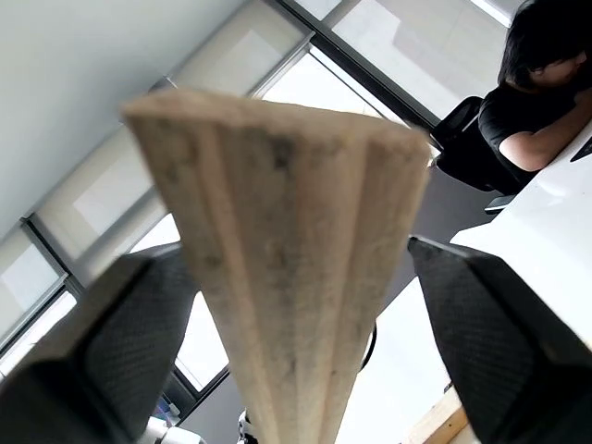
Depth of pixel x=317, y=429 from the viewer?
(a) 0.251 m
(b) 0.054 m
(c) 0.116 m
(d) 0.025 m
c
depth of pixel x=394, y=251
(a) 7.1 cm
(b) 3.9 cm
a
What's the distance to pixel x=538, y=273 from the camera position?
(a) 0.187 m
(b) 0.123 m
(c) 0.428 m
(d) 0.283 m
c
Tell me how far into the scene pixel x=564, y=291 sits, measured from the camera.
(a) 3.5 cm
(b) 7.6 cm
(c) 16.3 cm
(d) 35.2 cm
d
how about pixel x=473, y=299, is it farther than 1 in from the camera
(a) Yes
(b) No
a
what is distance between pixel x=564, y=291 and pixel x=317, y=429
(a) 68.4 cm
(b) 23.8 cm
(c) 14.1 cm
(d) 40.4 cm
d
